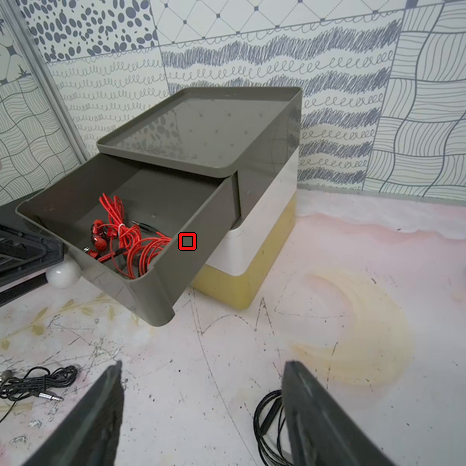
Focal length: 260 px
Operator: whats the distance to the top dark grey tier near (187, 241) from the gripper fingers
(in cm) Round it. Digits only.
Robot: 12
